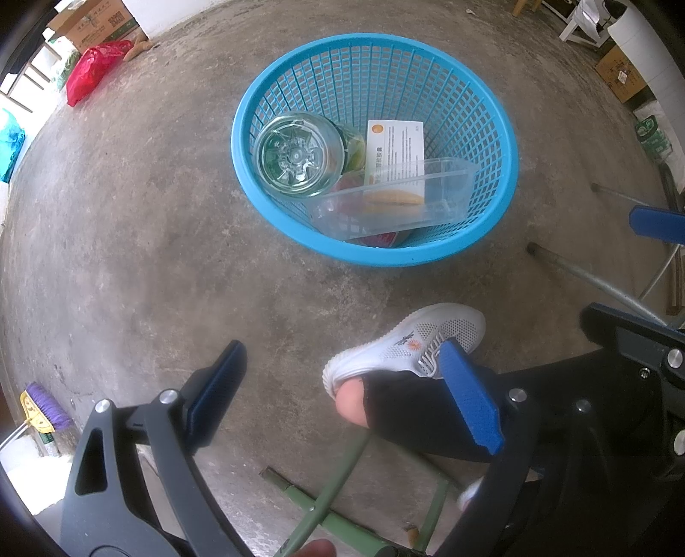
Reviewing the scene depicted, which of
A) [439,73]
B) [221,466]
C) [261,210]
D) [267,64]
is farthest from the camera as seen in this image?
[267,64]

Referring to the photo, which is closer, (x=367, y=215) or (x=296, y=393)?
(x=367, y=215)

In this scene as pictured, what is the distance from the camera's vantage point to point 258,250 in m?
0.38

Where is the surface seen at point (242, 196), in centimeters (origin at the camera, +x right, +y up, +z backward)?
(-16.2, 12.4, -39.0)

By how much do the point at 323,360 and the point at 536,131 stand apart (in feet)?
2.10

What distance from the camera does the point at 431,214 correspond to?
21.0 cm

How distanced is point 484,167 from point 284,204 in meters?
0.19

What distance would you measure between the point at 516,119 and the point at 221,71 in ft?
2.16

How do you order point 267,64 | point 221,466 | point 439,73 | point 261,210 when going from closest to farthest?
point 261,210
point 439,73
point 221,466
point 267,64

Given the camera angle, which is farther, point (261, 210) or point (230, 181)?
point (230, 181)

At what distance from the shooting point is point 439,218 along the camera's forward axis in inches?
8.28

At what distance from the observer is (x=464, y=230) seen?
0.17 meters

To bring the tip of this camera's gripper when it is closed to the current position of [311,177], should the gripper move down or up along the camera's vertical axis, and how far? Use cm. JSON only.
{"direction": "up", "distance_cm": 10.2}

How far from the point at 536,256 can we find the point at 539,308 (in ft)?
0.30

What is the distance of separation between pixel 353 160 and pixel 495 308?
317 millimetres

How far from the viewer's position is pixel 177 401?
0.208 feet

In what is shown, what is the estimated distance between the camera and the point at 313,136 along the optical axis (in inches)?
6.52

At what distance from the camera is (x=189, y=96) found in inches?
16.10

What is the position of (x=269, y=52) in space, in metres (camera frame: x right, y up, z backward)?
(-0.164, 0.496, -0.418)

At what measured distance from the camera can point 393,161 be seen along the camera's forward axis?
0.28 m

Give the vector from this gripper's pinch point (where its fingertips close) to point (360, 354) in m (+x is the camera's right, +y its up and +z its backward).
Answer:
(0.022, -0.067, -0.198)

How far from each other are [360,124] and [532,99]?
511 millimetres

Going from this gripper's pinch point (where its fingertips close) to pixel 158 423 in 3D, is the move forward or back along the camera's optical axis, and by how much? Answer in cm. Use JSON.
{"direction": "back", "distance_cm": 7.7}

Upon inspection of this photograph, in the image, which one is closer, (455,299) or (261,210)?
(261,210)

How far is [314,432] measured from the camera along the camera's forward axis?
0.36 meters

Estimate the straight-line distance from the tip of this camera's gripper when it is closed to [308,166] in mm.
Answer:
121

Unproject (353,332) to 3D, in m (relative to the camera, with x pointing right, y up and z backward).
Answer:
(0.015, -0.083, -0.374)
